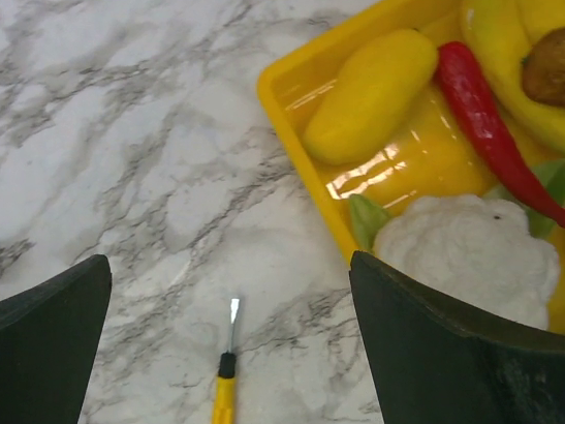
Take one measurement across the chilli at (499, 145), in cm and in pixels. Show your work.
Real size ≈ 14.1 cm
Opposite edges: (440, 48), (541, 213)
Size in the image = √((541 - 440)² + (213 - 48)²) = 193 px
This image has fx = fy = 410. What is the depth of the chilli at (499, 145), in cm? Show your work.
Depth = focal length × real size / size in the image = 410 × 14.1 / 193 = 30.0 cm
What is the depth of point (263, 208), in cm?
35.7
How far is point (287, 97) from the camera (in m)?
0.330
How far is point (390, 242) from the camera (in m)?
0.275
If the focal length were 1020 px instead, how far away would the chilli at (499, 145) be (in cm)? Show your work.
Depth = focal length × real size / size in the image = 1020 × 14.1 / 193 = 74.5 cm
